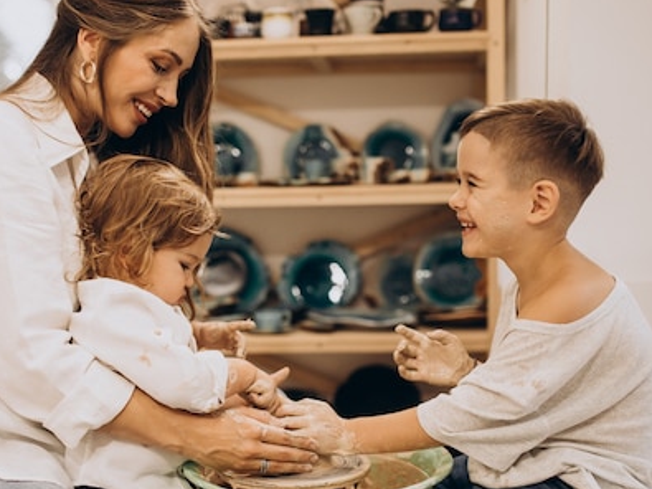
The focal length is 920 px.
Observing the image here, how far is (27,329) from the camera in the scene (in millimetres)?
1346

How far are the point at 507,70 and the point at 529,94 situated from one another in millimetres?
469

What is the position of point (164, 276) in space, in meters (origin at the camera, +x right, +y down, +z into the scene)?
(-0.27, 0.05, 1.52)

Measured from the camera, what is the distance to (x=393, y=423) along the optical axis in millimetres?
1471

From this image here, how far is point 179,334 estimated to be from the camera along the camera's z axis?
58.8 inches

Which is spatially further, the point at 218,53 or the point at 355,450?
the point at 218,53

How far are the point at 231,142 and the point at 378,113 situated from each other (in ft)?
1.79

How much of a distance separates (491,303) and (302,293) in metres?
0.75

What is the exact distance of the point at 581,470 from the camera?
141 centimetres

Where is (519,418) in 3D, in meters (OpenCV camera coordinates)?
(0.30, 0.27, 1.41)

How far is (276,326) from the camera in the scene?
9.85 feet

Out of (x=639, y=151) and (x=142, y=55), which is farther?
(x=639, y=151)

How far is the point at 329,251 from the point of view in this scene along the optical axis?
3298 mm

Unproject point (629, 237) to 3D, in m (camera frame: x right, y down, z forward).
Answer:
(0.68, -0.02, 2.09)

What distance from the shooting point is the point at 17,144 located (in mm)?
1427

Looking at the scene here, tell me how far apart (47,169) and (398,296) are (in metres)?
2.01

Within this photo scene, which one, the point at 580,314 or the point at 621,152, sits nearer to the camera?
the point at 580,314

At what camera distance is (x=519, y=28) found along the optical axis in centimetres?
285

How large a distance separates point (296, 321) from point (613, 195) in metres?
1.32

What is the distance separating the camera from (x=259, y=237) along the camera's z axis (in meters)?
3.45

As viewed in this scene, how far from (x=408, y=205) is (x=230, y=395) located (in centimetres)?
196

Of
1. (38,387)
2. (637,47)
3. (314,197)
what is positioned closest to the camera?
(38,387)

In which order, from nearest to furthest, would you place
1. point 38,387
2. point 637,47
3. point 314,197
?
point 38,387 → point 637,47 → point 314,197
